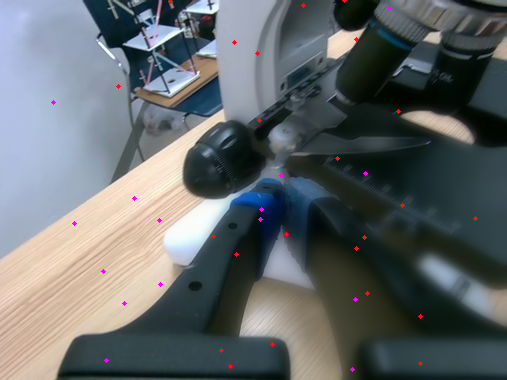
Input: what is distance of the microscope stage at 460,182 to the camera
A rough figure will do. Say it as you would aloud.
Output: One hundred thirty-two millimetres
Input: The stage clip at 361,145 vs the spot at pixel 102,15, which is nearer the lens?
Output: The stage clip at 361,145
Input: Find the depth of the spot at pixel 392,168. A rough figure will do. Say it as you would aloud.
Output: One hundred forty-one millimetres
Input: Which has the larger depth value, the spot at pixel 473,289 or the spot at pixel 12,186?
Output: The spot at pixel 12,186
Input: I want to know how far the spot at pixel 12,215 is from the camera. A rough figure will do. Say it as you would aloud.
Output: One thousand thirty-three millimetres
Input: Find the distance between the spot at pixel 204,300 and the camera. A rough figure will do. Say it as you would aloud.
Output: Sixty-six millimetres
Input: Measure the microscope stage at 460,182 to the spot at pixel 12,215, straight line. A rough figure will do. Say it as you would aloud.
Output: One thousand two hundred eighty millimetres
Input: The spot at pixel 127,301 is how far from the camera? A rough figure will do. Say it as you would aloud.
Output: Three hundred eighteen millimetres
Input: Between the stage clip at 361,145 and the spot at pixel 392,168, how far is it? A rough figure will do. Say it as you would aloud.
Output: Nineteen millimetres
